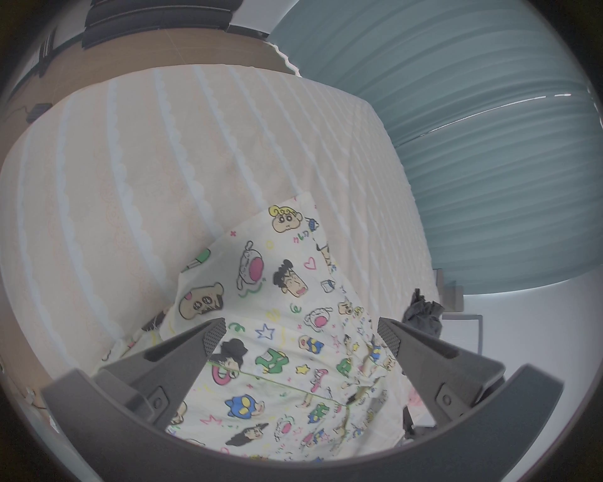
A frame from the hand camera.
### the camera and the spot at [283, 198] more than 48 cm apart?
no

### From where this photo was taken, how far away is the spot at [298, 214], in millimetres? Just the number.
257

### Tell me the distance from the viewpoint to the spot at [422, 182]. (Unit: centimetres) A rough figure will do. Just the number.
107

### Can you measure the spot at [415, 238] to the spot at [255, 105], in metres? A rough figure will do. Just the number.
0.93

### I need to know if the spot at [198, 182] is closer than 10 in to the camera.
yes

